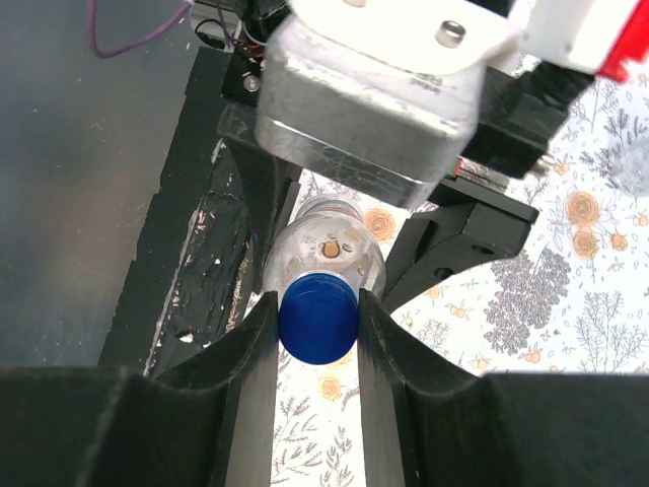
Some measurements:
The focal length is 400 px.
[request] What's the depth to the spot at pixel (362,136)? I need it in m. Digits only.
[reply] 0.08
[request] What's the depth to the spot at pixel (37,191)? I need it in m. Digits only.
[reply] 0.46
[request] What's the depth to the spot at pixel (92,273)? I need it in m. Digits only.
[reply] 0.45
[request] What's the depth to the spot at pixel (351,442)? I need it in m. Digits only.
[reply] 0.43
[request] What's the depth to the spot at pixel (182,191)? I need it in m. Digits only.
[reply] 0.46
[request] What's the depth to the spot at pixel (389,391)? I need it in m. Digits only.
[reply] 0.08
